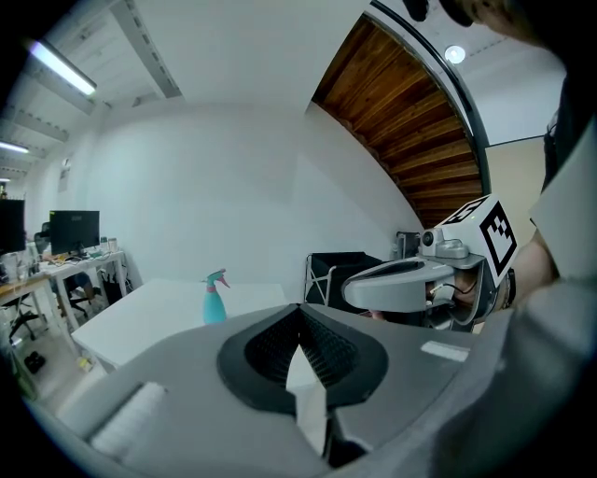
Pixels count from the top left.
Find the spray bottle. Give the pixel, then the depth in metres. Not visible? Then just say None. column 215, row 303, 0.39 meters
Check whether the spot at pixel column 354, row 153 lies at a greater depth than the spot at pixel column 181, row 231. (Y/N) Y.
